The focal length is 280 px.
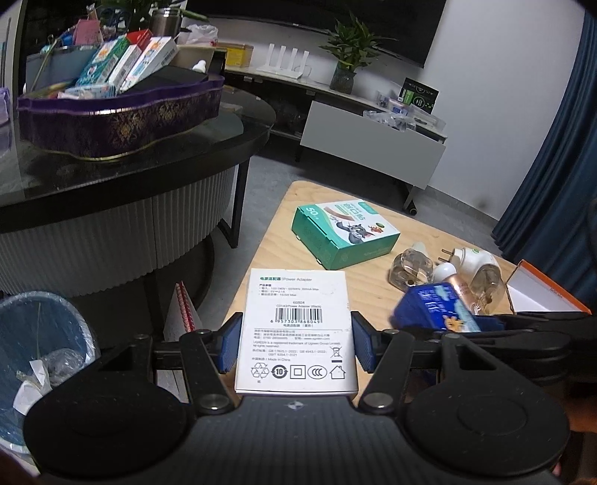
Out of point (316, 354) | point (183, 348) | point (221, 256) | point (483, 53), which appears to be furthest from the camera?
point (483, 53)

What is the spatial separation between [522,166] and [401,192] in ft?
2.924

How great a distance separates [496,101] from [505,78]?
6.62 inches

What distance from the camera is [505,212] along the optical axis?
1395 millimetres

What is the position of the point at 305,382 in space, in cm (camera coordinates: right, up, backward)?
(0.3, -5.7, -11.6)

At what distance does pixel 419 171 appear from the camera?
1.088 meters

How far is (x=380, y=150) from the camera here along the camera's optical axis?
42.07 inches

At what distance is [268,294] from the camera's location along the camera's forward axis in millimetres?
149

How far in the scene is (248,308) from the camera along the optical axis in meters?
0.143

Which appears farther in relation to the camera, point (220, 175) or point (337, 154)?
point (337, 154)

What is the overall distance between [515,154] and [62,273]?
6.601ft

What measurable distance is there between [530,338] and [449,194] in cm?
172.5

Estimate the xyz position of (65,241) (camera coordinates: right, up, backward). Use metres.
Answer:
(-0.270, 0.017, -0.238)

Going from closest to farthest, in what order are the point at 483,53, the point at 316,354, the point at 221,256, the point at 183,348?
1. the point at 183,348
2. the point at 316,354
3. the point at 221,256
4. the point at 483,53

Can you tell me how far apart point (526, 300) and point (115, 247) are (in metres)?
0.589

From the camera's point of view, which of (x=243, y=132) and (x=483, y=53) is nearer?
(x=243, y=132)

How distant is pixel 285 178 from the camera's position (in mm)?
1230

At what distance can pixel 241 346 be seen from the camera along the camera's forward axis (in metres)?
0.128

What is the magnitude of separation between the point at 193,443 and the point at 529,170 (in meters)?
1.898

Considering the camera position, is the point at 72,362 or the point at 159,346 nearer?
the point at 159,346

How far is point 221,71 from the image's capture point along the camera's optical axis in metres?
0.505

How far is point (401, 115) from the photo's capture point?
1019 mm

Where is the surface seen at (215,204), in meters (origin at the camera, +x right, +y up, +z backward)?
(-0.141, 0.089, -0.454)
